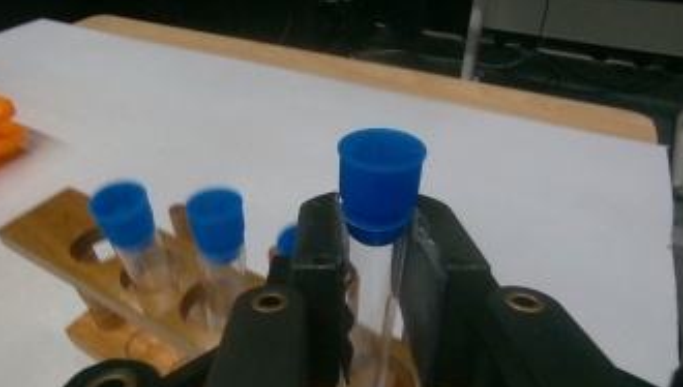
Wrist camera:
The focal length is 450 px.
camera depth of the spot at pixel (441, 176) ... 0.3 m.
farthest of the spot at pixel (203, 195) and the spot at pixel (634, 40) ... The spot at pixel (634, 40).
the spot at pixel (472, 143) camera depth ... 0.4 m.
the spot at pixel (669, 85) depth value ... 1.8 m.
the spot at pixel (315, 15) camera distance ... 1.7 m.
